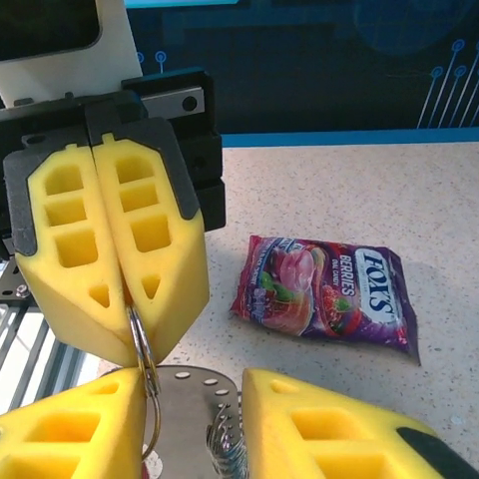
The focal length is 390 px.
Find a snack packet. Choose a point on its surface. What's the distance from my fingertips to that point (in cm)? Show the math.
Where the fingertips would meet: pixel (193, 388), depth: about 9.3 cm
Snack packet: pixel (307, 288), depth: about 36.5 cm
Ahead = object depth - fingertip depth = 36.5 - 9.3 = 27.2 cm
Right of the fingertips: about 11.1 cm
Down from the fingertips: about 0.8 cm
Straight-line distance = sqrt(ahead^2 + right^2 + down^2) = sqrt(27.2^2 + 11.1^2 + 0.8^2) = 29.4 cm
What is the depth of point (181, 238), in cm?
10.3
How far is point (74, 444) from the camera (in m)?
0.060
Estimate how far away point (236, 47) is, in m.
0.616
